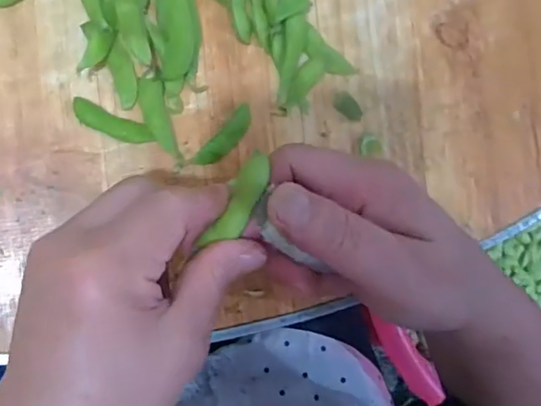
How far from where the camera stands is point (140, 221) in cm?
18.2

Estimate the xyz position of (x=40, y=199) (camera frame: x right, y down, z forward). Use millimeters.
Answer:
(-114, -2, 262)

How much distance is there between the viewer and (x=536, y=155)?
0.33 m

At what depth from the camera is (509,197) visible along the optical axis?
32.7cm

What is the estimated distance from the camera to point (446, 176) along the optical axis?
0.32 meters

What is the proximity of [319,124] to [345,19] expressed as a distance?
5.9 cm

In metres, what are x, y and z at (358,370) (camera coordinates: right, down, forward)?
(0.067, 0.136, 0.479)

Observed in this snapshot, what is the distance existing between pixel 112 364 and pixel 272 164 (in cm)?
9.7

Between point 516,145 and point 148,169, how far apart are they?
202mm

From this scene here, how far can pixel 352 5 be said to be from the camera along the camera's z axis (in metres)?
0.31

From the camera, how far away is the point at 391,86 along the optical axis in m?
0.31

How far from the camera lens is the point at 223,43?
287 millimetres

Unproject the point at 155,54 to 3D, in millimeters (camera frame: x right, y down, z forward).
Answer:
(-59, -75, 271)

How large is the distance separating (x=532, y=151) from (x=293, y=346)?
0.789 feet

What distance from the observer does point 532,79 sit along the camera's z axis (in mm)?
332

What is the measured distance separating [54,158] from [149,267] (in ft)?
0.38

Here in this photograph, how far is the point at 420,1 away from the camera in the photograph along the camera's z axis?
31.4 centimetres
